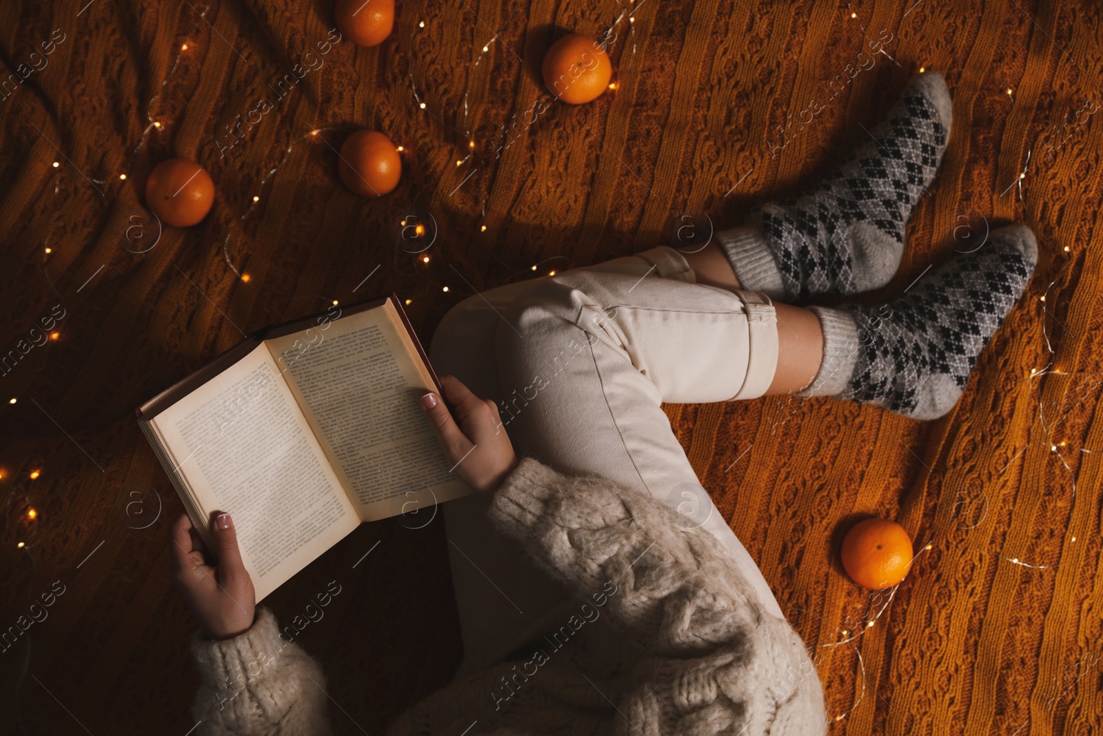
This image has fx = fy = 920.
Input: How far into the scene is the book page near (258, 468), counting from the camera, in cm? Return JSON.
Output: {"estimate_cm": 77.3}
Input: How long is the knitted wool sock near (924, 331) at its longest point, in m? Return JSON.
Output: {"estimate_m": 0.295}
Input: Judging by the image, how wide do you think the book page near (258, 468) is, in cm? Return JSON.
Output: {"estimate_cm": 11.3}
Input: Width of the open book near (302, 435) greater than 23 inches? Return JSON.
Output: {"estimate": false}
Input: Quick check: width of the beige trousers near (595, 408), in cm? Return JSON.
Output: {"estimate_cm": 42.7}
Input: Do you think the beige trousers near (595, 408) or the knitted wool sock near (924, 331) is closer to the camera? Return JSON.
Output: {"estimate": "beige trousers"}
